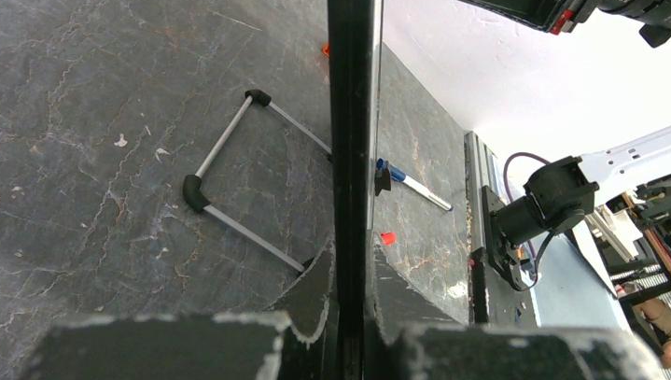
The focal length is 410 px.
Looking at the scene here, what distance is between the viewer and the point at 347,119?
0.068 metres

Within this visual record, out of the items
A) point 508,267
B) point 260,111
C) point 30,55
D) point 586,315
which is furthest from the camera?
point 586,315

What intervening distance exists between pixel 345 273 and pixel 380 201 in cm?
35.2

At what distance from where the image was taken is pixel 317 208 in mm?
354

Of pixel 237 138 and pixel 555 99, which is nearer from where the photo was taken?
pixel 237 138

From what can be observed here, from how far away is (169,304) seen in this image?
8.70 inches

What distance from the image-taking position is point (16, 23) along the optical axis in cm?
25.1

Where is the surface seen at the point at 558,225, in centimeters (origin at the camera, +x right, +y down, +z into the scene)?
(31.0, 4.9, 54.3)

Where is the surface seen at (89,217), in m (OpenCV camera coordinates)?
(-0.129, 0.014, 0.218)

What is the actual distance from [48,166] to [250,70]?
21.8 centimetres

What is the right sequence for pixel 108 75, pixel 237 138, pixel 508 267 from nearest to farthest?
1. pixel 108 75
2. pixel 237 138
3. pixel 508 267

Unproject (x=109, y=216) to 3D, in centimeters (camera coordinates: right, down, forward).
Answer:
(-12.2, 1.4, 22.5)

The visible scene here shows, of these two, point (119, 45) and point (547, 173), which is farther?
point (547, 173)

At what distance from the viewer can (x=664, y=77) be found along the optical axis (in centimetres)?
71.0

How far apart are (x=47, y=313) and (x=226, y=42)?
28.9 cm

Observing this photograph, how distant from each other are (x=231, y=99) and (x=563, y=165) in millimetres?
452

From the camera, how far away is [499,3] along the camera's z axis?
0.308m

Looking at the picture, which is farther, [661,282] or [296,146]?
[661,282]

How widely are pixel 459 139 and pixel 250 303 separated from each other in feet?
2.021

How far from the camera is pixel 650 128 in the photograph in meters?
0.768

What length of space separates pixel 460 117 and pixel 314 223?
1.963 ft

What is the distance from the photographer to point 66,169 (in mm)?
224

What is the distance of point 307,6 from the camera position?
1.940 feet
